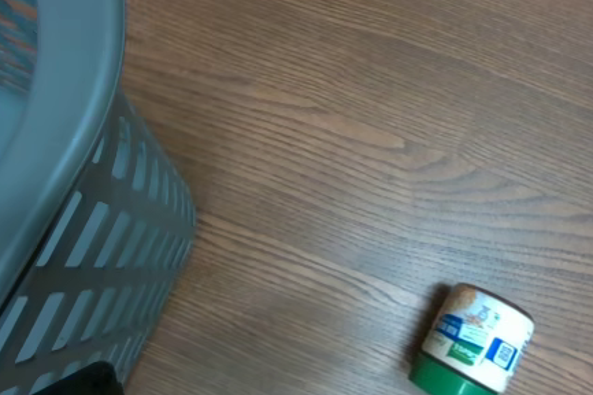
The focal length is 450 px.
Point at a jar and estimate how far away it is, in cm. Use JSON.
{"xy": [474, 349], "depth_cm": 30.8}
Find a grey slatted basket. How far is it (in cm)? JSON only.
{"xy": [15, 191], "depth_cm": 9.6}
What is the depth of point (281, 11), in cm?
39.8
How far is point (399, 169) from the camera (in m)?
0.387
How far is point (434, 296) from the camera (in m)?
0.376
